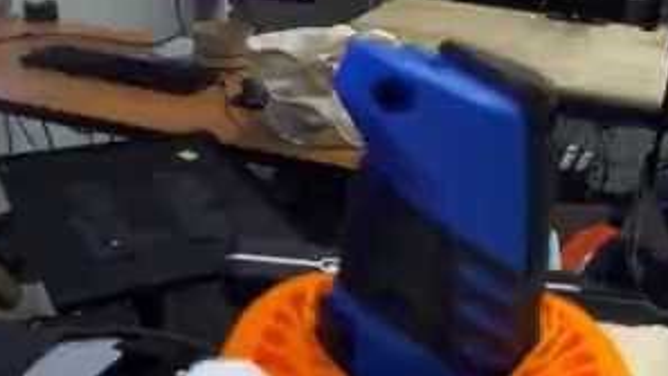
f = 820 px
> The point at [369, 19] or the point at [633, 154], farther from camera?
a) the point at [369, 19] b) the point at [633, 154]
b) the point at [633, 154]
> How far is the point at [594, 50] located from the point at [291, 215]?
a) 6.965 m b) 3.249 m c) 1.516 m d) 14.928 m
c) 1.516 m
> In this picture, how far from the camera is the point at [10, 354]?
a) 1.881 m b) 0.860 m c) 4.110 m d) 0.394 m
d) 0.394 m
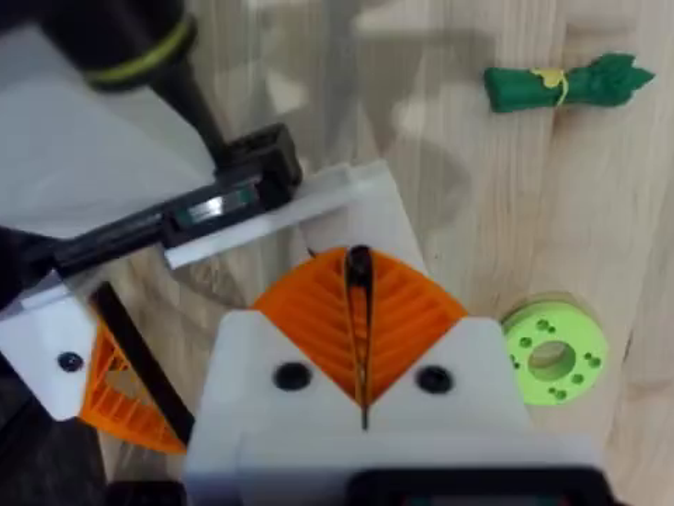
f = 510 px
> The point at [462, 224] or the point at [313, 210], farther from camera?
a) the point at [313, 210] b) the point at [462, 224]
b) the point at [462, 224]
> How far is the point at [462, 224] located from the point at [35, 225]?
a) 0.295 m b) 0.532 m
a) 0.295 m
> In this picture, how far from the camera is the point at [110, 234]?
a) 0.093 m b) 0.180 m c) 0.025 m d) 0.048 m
b) 0.180 m
